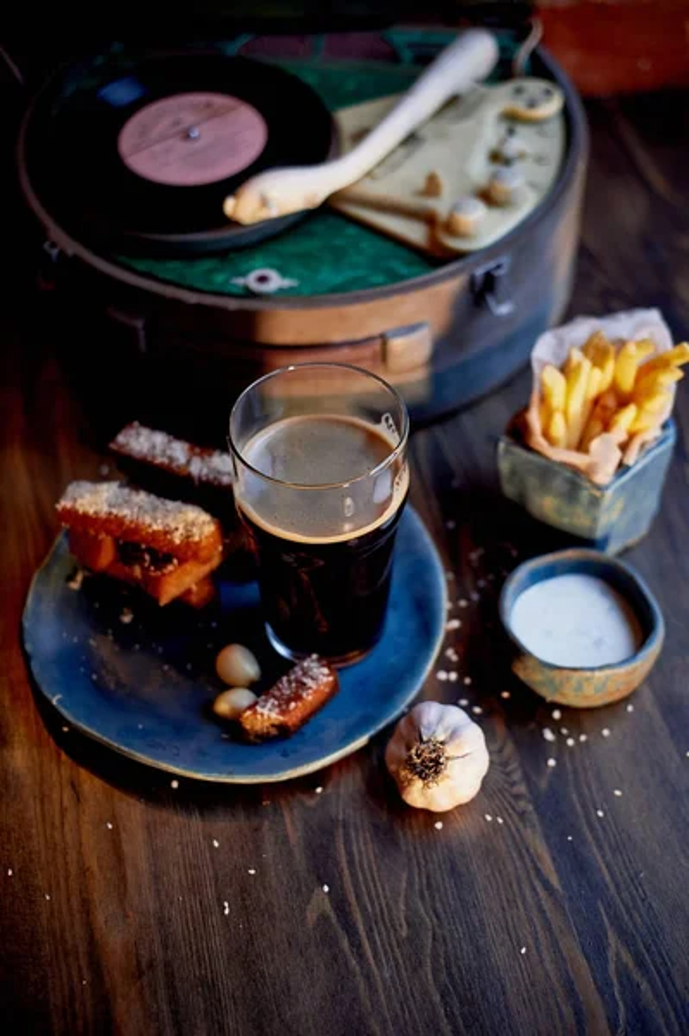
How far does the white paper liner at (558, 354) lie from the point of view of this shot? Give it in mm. 1054mm.
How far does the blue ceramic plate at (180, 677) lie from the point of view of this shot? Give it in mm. 995mm.
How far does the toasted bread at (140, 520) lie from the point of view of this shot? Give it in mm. 984mm.
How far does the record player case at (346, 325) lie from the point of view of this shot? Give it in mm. 1062mm.
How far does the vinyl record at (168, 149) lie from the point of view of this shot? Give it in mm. 1149mm.
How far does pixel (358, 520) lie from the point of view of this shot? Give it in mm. 927mm.
